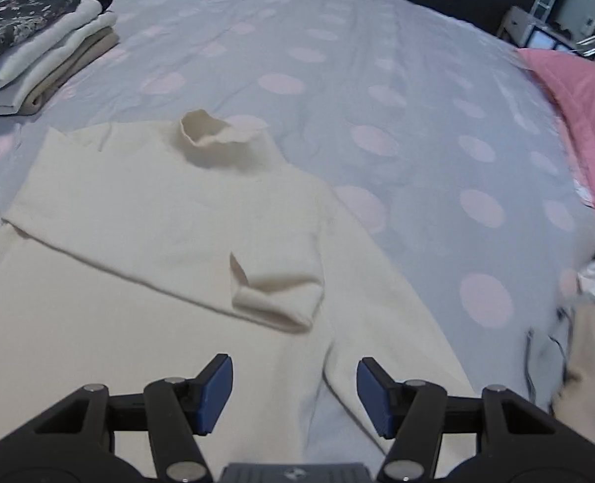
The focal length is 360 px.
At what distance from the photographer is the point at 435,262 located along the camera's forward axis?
1.275 ft

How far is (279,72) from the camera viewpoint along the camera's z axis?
0.594 metres

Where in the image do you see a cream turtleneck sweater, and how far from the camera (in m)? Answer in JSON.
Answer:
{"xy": [144, 260], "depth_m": 0.318}

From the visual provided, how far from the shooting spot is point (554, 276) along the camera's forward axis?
0.417 m

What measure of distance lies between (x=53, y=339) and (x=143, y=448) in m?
0.125

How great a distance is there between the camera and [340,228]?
36.2 cm

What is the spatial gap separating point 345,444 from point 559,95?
1.041 metres

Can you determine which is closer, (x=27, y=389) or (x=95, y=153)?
(x=27, y=389)

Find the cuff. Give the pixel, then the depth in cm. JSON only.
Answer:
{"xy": [273, 300], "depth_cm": 29.6}

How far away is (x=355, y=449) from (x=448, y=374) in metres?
0.104

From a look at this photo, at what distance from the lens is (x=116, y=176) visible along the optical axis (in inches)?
14.67

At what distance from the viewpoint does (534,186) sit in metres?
0.540

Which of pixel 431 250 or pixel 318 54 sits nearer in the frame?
pixel 431 250

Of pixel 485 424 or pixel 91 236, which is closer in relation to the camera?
pixel 485 424

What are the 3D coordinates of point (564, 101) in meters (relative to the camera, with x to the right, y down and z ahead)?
(0.712, -0.399, 0.760)

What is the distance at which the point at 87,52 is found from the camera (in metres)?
0.539

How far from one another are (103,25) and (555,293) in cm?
88.1

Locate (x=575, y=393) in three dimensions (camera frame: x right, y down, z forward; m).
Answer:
(0.292, 0.149, 0.283)

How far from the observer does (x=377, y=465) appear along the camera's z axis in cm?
25.0
